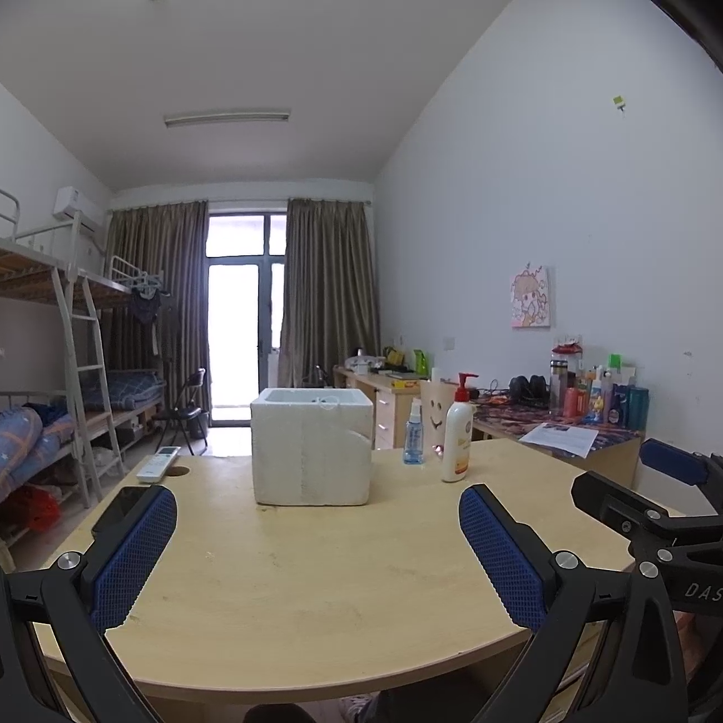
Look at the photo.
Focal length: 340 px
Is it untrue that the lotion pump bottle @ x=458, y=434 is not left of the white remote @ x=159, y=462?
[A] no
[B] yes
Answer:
[A] no
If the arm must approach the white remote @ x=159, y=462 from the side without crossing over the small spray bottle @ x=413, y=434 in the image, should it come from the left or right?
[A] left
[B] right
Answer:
[A] left
